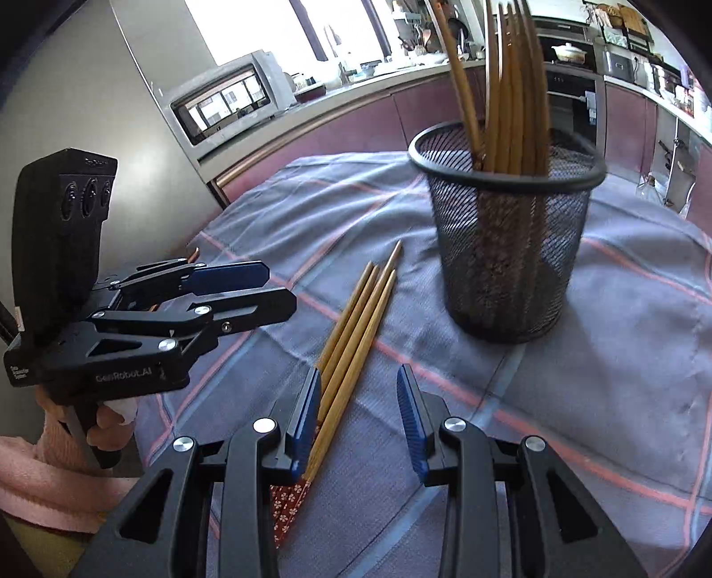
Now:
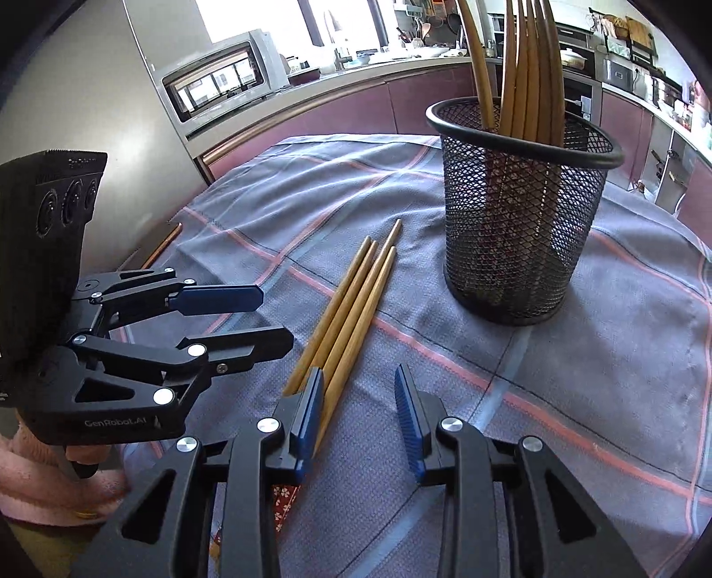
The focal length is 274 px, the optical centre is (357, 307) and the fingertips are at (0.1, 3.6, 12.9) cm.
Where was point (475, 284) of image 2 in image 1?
[469, 306]
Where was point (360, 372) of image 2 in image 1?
[362, 391]
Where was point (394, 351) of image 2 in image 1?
[393, 372]
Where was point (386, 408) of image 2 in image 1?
[384, 424]
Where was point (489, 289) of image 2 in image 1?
[482, 311]
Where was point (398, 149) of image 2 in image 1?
[401, 168]
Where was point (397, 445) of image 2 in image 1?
[393, 458]
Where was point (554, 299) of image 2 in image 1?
[547, 317]
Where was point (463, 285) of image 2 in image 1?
[459, 307]
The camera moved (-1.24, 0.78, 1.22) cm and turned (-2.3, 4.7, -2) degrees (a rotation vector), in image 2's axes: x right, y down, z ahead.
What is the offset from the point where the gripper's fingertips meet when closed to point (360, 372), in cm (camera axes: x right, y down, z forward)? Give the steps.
Match in image 1: (362, 391)
Lens distortion: small
Without the rotation = (362, 391) rotated by (2.3, -4.7, 2) degrees = (337, 379)
Parallax in x = 337 − 360 = -23 px
Pixels from centre = 337 − 357 = -20 px
Depth = (focal length × move right − pixels from centre × move ahead) / parallax = (274 × (-1.24) − (-20) × 1.22) / (-23) = (-339.76 − (-24.4)) / (-23) = -315.36 / (-23) = 13.7 cm
Right of the camera = (x − centre x) × depth / focal length = (360 − 357) × 13.7 / 274 = 0.1 cm
Down from the camera = (y − centre y) × depth / focal length = (372 − 307) × 13.7 / 274 = 3.2 cm
From the fingertips = (right, down, depth) − fingertips = (0.1, 3.2, 13.7) − (0.1, 3.6, 12.9) = (0.0, -0.4, 0.8) cm
If I closed now, would that point be between the fingertips? maybe
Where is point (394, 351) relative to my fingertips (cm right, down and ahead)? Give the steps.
Match in image 1: (393, 372)
Lens distortion: small
Without the rotation = (393, 372) rotated by (2.3, -4.7, 2) degrees = (368, 361)
Parallax in x = 368 − 394 = -26 px
Pixels from centre = 368 − 357 = 11 px
Depth = (focal length × move right − pixels from centre × move ahead) / parallax = (274 × (-1.24) − 11 × 1.22) / (-26) = (-339.76 − 13.42) / (-26) = -353.18 / (-26) = 13.6 cm
Right of the camera = (x − centre x) × depth / focal length = (394 − 357) × 13.6 / 274 = 1.8 cm
Down from the camera = (y − centre y) × depth / focal length = (351 − 307) × 13.6 / 274 = 2.2 cm
From the fingertips = (right, down, depth) − fingertips = (1.8, 2.2, 13.6) − (0.1, 3.6, 12.9) = (1.7, -1.4, 0.7) cm
If I closed now, would that point be between the fingertips? maybe
